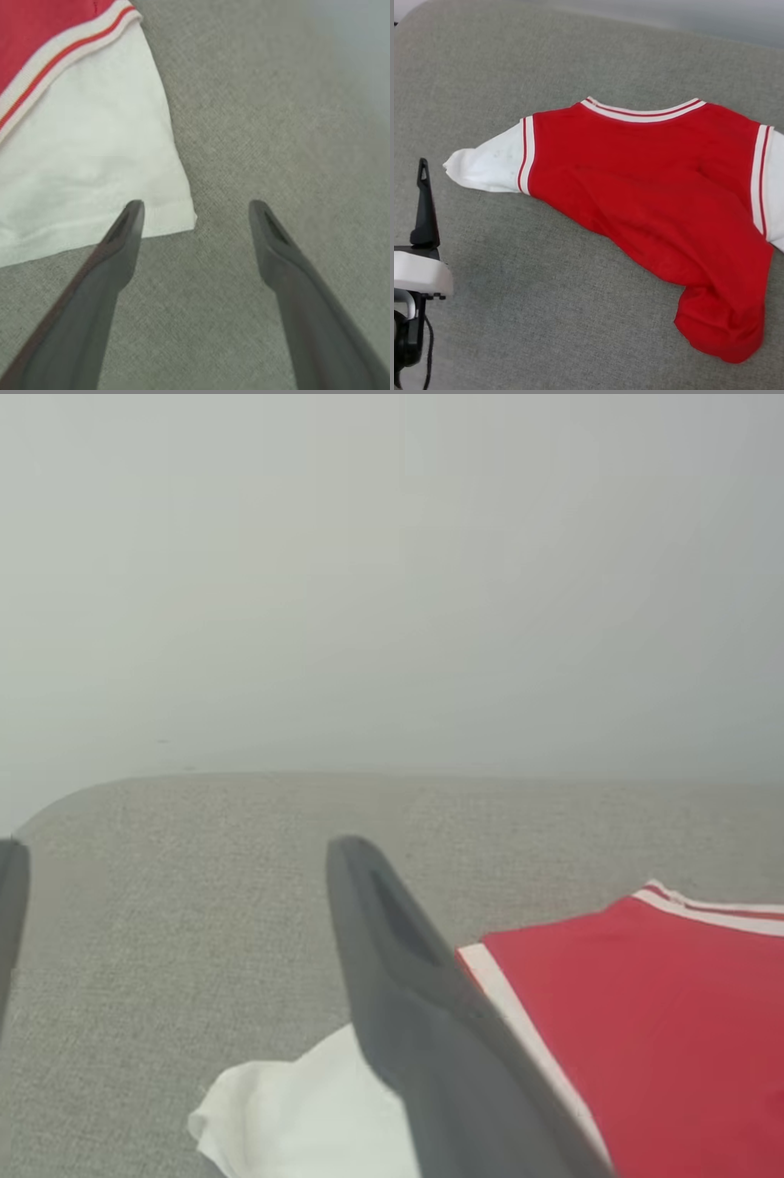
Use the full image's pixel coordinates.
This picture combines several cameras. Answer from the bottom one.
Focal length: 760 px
**Question:** Has the pale wall seen at (454,510) got more than 30 cm of space between it and the camera?
**Answer:** Yes.

**Question:** Next: depth of the point at (660,924) minus depth of the point at (101,1086). Answer in centimetres. Number only.
**Answer:** 5.9

**Question:** From where this photo was taken, how far away is the point at (704,451)? Answer in centimetres. Number only.
**Answer:** 54.4

**Question:** Please tell me the depth of the point at (64,709) as seen from the camera. Answer in centimetres. Number only.
**Answer:** 69.3

**Question:** For this image, determine the depth of the point at (561,646). Answer in centimetres. Number only.
**Answer:** 61.6

**Question:** Distance from camera to the point at (711,1028): does it exceed 52 cm?
**Answer:** No.

**Question:** The point at (207,1132) — depth? Answer in centimetres. Number only.
**Answer:** 24.2

